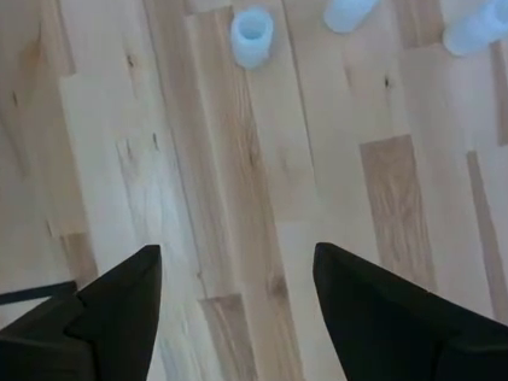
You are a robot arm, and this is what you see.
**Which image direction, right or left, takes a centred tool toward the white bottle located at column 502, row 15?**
right

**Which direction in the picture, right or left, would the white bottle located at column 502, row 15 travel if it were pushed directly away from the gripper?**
right

